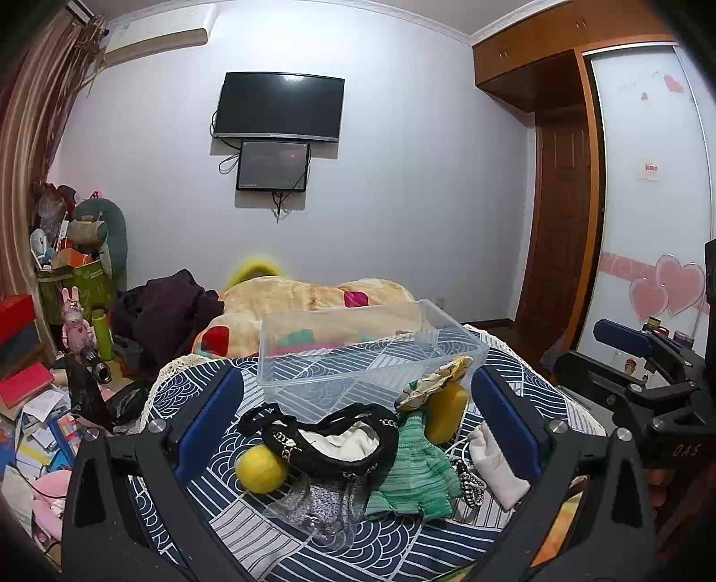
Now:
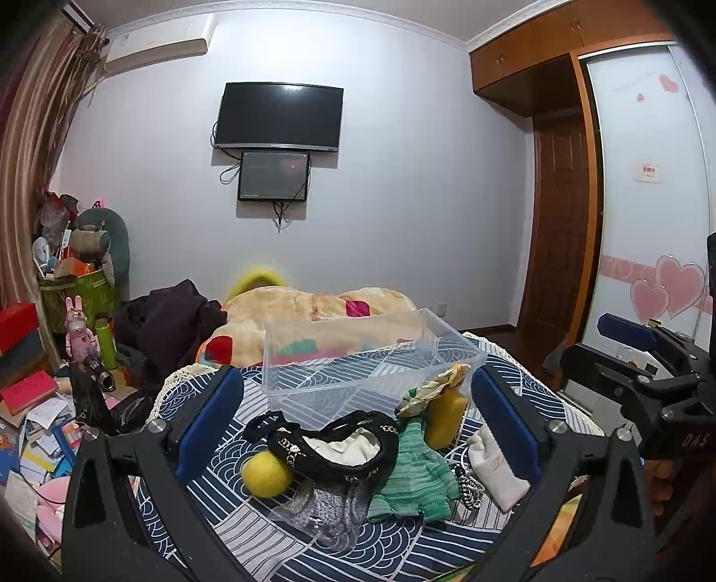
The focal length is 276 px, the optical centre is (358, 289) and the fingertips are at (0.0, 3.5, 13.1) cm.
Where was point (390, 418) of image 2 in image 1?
[389, 412]
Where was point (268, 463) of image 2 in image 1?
[263, 458]
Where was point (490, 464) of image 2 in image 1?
[491, 461]
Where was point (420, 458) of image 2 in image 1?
[420, 454]
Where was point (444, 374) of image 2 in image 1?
[446, 367]
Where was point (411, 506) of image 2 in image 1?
[410, 504]
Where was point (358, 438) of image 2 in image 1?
[356, 432]
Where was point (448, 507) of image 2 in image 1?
[449, 504]
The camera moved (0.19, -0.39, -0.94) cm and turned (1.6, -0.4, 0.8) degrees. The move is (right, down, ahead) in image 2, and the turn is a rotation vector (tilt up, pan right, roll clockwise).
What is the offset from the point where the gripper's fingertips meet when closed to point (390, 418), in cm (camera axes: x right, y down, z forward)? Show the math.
In image 1: (389, 412)
Lens distortion: small
With the camera's turn undone = (389, 412) rotated by (-1.6, 0.4, -0.8) degrees = (393, 421)
Parallax in x = 393 − 390 = 3 px, too small to triangulate
Depth ≈ 24.6 cm
Right of the camera ≈ 3.1 cm
Down from the camera ≈ 12.5 cm
Offset = (right, down, depth) − fingertips = (3.1, 12.5, 24.6) − (0.0, 3.5, 13.1) = (3.1, 9.0, 11.5) cm
If I closed now, would that point be between the fingertips? no
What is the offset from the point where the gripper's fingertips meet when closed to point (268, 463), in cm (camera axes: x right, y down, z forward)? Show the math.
In image 1: (263, 458)
Lens distortion: too large to triangulate
Depth ≈ 19.0 cm
Right of the camera ≈ -7.6 cm
Down from the camera ≈ 14.7 cm
Offset = (right, down, depth) − fingertips = (-7.6, 14.7, 19.0) − (0.0, 3.5, 13.1) = (-7.6, 11.2, 5.9) cm
If I closed now, would that point be between the fingertips? no
